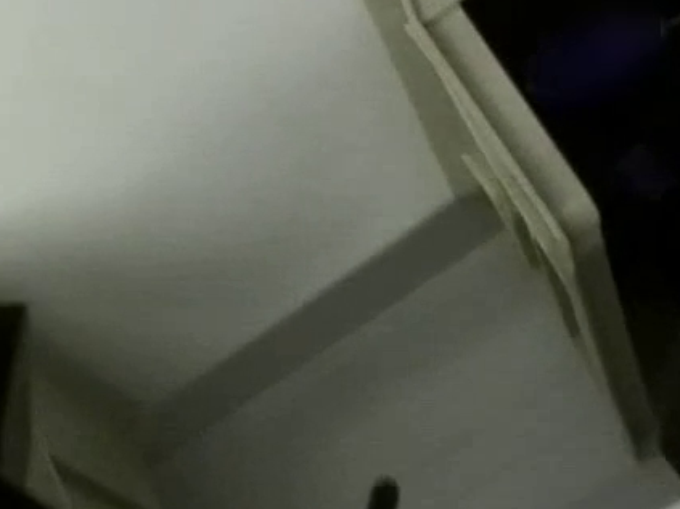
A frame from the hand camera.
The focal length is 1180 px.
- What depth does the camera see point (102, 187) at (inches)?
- approx. 21.4 inches
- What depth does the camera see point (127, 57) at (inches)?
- approx. 19.4 inches
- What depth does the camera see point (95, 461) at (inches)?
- approx. 22.6 inches
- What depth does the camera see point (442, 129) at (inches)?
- approx. 23.2 inches
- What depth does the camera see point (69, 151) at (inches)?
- approx. 20.3 inches
